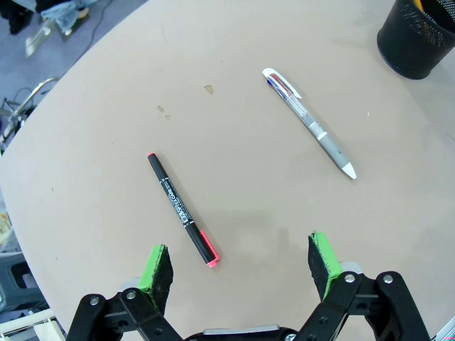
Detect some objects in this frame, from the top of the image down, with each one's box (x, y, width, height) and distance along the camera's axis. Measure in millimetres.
black mesh pen holder: [377, 0, 78, 80], 175 mm
light blue cloth: [41, 0, 56, 32], 1330 mm
gray multicolor ballpoint pen: [262, 68, 95, 111], 249 mm
black marker pen: [148, 153, 72, 115], 242 mm

